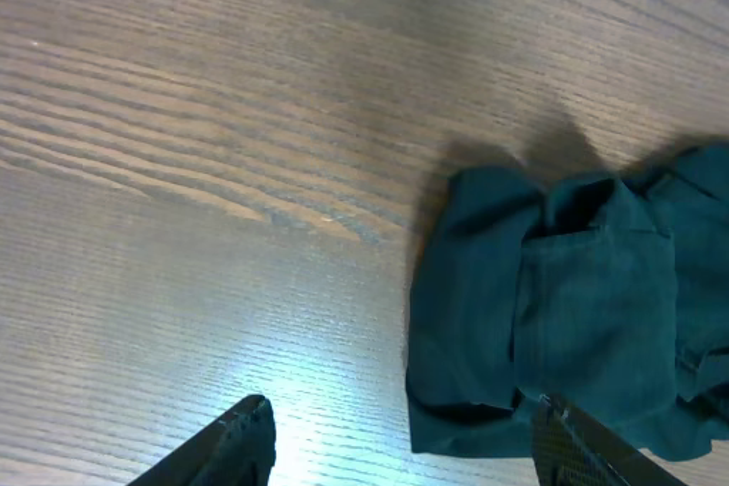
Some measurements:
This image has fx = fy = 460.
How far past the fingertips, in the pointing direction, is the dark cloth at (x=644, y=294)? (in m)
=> The dark cloth at (x=644, y=294): 0.138 metres.
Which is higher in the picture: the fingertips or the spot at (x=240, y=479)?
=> In the picture, the fingertips appear higher than the spot at (x=240, y=479).
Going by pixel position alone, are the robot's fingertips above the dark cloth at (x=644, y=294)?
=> No.
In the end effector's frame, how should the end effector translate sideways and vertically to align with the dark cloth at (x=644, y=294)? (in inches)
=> Shift 5.0 inches right and 2.1 inches down.
